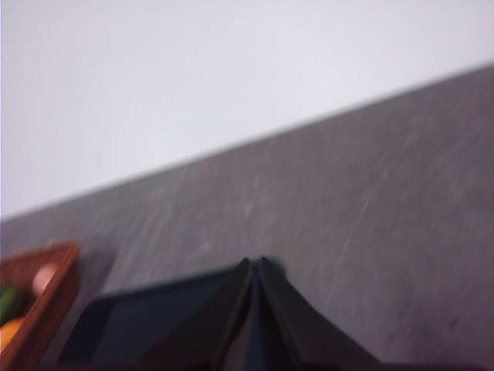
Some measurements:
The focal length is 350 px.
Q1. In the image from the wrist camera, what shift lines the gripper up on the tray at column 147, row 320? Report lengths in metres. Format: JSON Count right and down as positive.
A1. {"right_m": -0.120, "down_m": 0.215}

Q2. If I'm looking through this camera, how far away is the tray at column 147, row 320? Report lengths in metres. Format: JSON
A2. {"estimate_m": 0.396}

